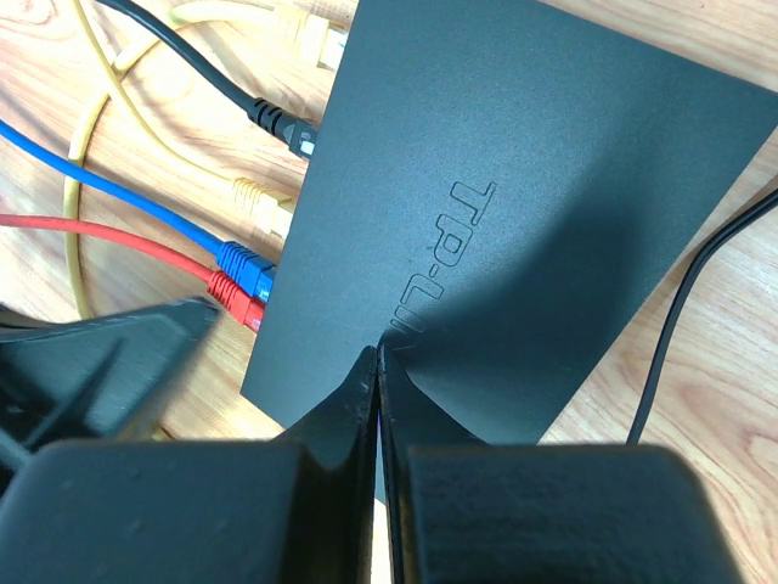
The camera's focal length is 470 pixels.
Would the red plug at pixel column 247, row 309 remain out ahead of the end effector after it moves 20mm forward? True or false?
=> true
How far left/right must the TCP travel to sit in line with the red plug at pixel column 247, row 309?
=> That's 0.05m to the left.
